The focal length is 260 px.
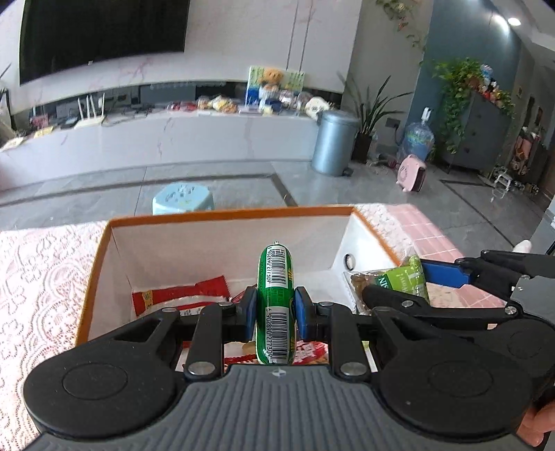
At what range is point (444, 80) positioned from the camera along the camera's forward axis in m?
1.758

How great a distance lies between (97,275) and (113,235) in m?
0.063

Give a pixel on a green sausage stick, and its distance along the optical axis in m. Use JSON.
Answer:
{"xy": [276, 302], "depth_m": 0.127}

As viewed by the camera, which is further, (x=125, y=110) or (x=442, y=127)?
(x=442, y=127)

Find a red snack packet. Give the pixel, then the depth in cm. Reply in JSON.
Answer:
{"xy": [180, 298], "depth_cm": 27.0}

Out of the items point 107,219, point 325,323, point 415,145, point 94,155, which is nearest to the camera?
point 325,323

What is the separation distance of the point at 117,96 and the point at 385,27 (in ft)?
6.674

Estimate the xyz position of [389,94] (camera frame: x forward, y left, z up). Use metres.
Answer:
(1.850, -0.946, 1.190)

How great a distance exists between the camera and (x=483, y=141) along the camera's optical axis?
6.885ft

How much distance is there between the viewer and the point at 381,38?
1.491 m

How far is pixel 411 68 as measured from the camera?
1.711 m

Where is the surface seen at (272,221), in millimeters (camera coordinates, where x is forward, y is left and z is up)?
(292, 8, 12)

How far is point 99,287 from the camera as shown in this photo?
0.183 metres

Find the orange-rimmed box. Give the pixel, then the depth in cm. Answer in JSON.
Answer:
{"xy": [222, 217], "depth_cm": 26.8}

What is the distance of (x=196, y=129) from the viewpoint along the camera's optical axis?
1.402m

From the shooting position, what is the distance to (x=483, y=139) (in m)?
2.082

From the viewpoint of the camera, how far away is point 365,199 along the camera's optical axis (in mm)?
1459

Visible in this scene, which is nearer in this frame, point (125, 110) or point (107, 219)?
point (107, 219)

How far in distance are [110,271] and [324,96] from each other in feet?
6.358

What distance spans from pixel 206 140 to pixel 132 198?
1.898ft
